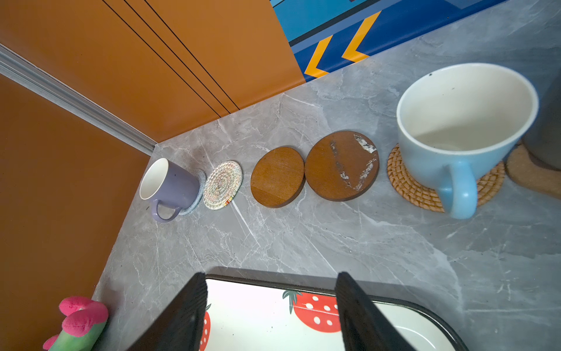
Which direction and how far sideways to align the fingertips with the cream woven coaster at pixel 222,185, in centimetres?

left by 10.4 cm

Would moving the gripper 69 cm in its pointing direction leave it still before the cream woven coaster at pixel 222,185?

no

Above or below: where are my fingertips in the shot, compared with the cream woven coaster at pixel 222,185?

below

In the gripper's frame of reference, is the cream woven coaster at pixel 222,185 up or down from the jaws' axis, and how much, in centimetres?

down by 12.8 cm

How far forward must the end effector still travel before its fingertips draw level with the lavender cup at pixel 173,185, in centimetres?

~28.0 cm

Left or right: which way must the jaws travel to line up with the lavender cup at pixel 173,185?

left

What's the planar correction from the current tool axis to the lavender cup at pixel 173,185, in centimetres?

left by 19.7 cm; down by 11.6 cm

